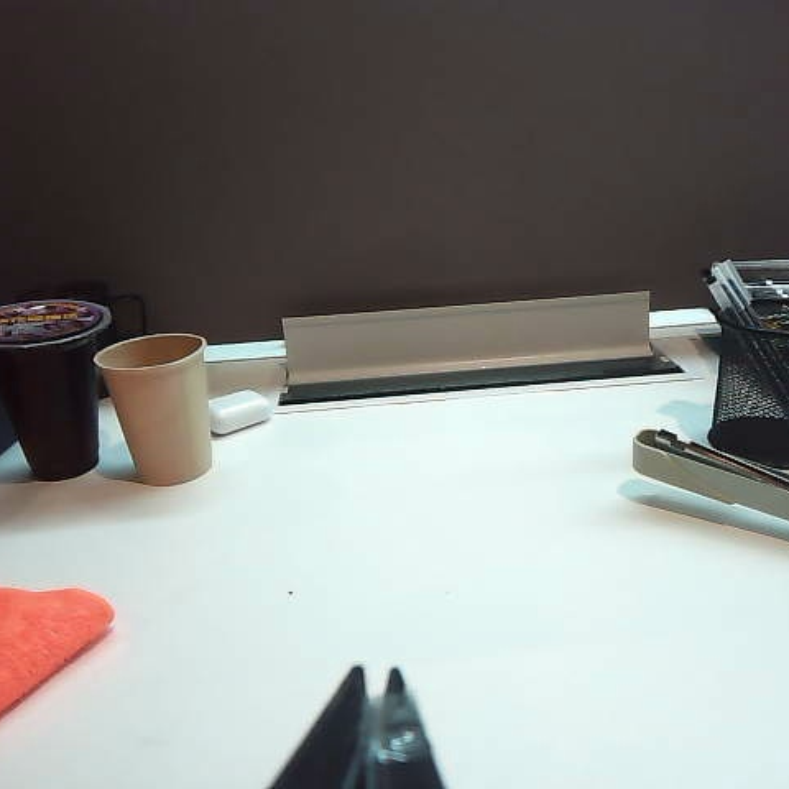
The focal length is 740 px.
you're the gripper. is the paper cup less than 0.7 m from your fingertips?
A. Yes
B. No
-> A
